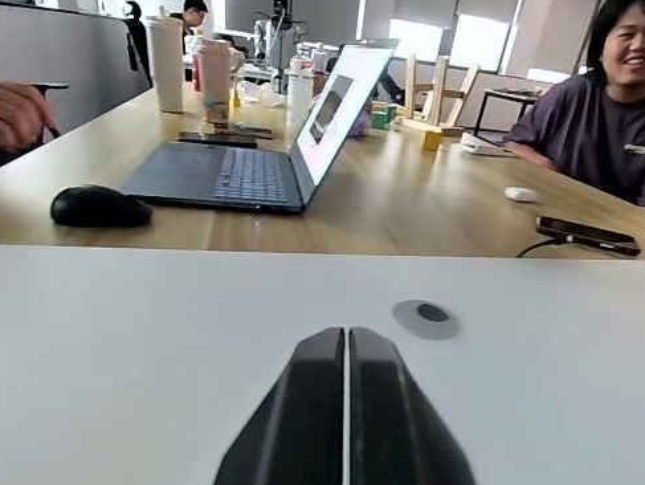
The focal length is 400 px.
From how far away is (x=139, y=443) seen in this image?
20.0cm

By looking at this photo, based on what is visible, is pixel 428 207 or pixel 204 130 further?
pixel 204 130

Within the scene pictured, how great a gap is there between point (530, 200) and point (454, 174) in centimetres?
17.7

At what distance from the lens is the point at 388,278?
376mm

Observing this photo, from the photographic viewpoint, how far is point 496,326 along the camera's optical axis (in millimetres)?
323

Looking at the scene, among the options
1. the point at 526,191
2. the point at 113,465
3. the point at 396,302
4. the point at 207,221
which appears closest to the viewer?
the point at 113,465

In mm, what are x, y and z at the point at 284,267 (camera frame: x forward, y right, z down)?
(378, -36, 24)

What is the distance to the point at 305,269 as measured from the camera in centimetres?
37.6

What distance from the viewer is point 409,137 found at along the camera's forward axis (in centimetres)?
118.4

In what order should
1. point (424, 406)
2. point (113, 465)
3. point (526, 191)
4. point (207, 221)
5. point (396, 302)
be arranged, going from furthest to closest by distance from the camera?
point (526, 191) > point (207, 221) > point (396, 302) > point (113, 465) > point (424, 406)

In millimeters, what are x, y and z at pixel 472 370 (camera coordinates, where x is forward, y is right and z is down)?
(273, 106, 90)

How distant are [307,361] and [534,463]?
0.672ft

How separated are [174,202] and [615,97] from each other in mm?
1147

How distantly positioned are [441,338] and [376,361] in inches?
9.80

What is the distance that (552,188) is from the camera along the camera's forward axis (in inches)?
34.26

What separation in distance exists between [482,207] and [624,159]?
0.693m

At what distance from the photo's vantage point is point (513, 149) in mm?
1238

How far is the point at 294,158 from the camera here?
73.3 centimetres

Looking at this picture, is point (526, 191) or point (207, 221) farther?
point (526, 191)

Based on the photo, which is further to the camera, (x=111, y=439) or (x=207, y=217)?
(x=207, y=217)

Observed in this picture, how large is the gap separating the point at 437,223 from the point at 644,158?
841 millimetres

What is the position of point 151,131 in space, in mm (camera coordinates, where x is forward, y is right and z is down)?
(867, -349, -222)

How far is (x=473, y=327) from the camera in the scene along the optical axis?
0.319 metres
